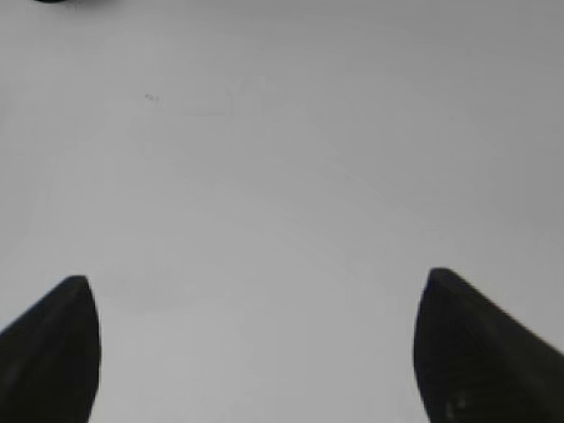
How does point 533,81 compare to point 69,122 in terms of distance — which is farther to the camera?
point 533,81

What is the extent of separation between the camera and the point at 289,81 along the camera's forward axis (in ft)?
1.474

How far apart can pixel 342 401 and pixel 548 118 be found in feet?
0.839

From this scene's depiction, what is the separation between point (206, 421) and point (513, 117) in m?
0.292

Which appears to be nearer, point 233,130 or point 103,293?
point 103,293

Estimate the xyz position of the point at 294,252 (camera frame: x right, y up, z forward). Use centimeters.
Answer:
(0.7, -2.4, 35.9)

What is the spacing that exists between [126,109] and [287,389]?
0.227 m

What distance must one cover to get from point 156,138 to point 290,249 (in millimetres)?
125

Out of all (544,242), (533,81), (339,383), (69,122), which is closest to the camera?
(339,383)

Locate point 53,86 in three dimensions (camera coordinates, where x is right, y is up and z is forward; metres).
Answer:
(-0.165, 0.090, 0.438)

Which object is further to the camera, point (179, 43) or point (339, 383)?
point (179, 43)

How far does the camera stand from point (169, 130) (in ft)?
1.364

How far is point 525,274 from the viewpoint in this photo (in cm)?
35.6

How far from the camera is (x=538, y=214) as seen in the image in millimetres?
382

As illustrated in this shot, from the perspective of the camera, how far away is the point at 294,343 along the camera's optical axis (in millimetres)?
325

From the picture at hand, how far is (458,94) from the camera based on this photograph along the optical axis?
447 millimetres

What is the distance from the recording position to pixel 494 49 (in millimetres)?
478

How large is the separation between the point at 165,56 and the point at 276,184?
14.9 centimetres

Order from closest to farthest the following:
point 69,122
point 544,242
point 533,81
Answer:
point 544,242 → point 69,122 → point 533,81

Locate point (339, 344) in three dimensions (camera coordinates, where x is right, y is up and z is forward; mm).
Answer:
(30, -70, 326)

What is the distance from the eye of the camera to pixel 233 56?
46.5 cm

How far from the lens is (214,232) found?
1.203ft

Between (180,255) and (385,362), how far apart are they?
0.128 m
